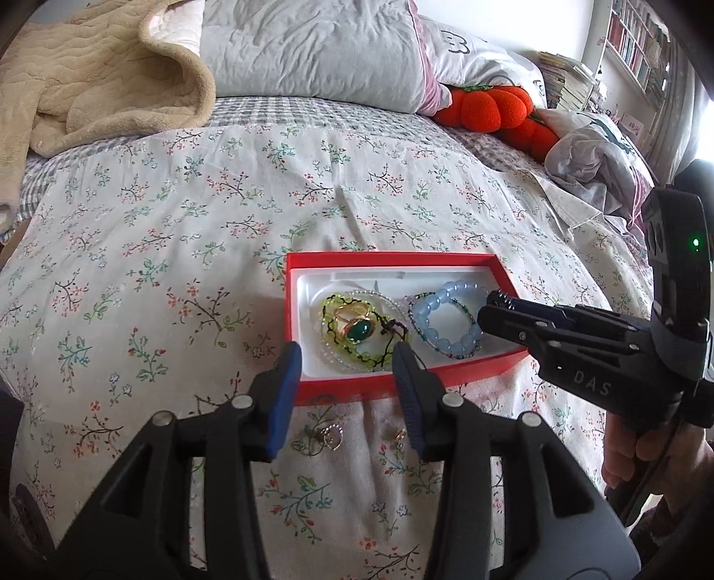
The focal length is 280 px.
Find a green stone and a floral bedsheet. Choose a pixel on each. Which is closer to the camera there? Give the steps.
Green stone: pixel (360, 331), depth ≈ 16.7 cm
Floral bedsheet: pixel (142, 283), depth ≈ 20.0 cm
Depths: 16.7 < 20.0
Closer to the camera: green stone
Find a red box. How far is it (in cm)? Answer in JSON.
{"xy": [365, 387], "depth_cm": 14.9}
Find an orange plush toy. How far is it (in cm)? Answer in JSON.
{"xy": [482, 109], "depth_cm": 59.0}
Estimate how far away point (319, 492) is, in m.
0.135
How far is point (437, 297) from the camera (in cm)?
19.5
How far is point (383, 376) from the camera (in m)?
0.138
